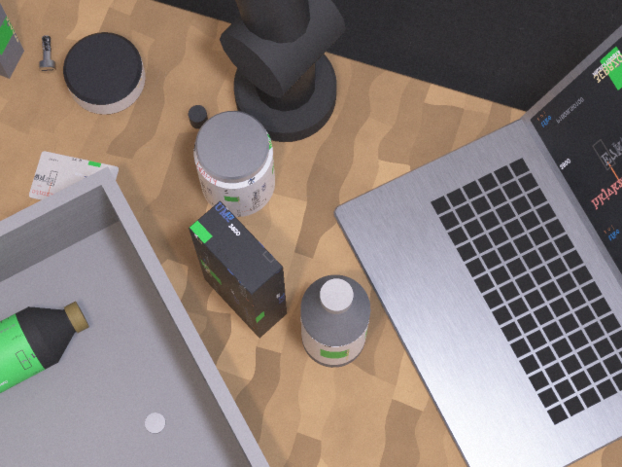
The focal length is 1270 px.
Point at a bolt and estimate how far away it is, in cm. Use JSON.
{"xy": [47, 56], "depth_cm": 139.2}
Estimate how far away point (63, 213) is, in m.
1.252
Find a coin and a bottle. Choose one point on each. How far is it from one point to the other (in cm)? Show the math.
Coin: at (155, 422), depth ≈ 128.4 cm
Bottle: at (36, 341), depth ≈ 124.8 cm
Offset across the image ≈ 14.1 cm
Depth offset = 128.4 - 124.8 = 3.6 cm
Distance = √(offset across the image² + depth offset²) = √(14.1² + 3.6²) = 14.6 cm
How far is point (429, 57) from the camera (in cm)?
207.8
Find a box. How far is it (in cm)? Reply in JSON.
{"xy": [240, 269], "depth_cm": 114.6}
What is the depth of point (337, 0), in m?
2.109
